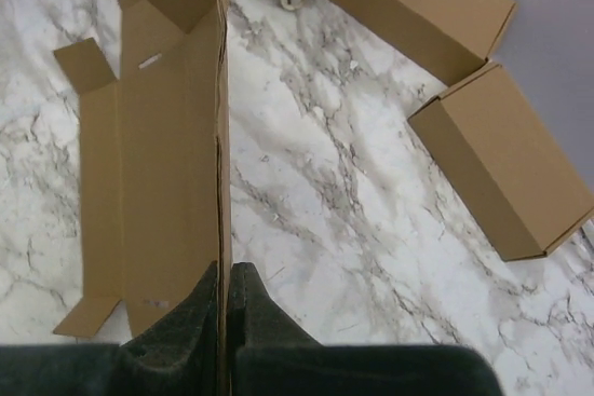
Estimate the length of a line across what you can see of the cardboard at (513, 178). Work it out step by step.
Physical span: about 18.1 cm
Opposite edges: (450, 88), (559, 243)
Span in pixels = sqrt((559 - 450)^2 + (243 - 88)^2) = 189 px
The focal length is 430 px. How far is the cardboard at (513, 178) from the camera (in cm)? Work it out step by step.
Depth = focal length * physical span / span in pixels = 430 * 18.1 / 189 = 41.2 cm
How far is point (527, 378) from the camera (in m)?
0.42
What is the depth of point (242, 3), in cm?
44.5
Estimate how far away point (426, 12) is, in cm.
42.8
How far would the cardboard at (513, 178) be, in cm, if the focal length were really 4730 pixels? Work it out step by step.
Depth = focal length * physical span / span in pixels = 4730 * 18.1 / 189 = 453.0 cm
